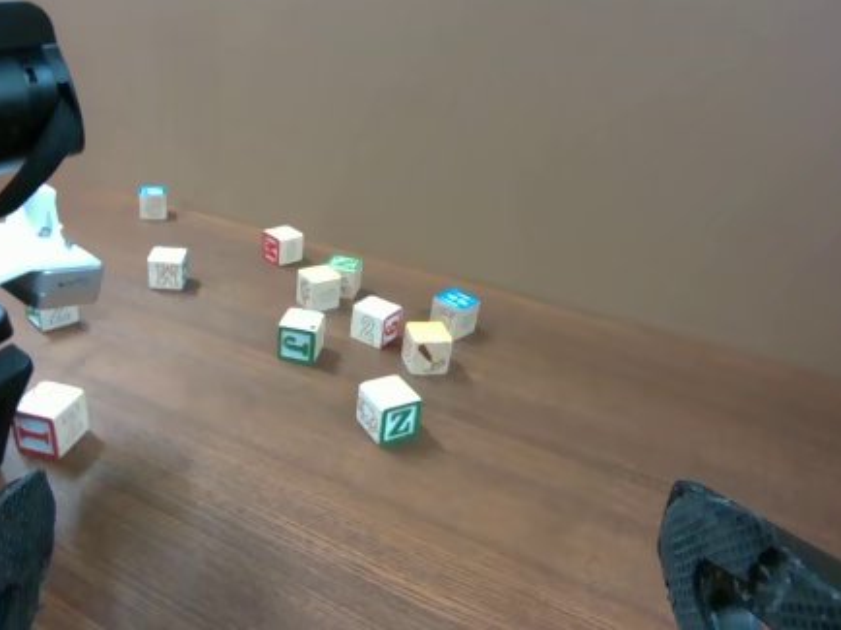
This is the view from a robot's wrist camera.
Q1. If someone wants the gripper to touch the pale wooden cube at (427, 336), which way, left or right, should they move it in the camera's view?
A1. right

Q2. From the camera's view, which side of the gripper, right or left, is the same side the pale wooden cube at (427, 336) is on?
A2. right

